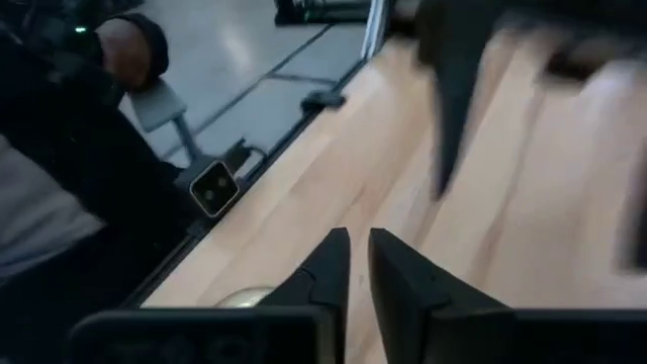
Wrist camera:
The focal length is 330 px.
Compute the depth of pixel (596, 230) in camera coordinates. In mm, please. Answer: 205 millimeters.
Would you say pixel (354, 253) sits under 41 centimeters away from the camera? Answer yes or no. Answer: Yes.
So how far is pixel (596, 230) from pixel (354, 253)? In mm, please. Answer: 157 millimeters.
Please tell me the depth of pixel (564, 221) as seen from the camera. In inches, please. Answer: 8.5 inches.
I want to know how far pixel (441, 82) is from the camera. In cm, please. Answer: 12.6 centimeters.
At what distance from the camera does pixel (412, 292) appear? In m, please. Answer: 0.064 meters.
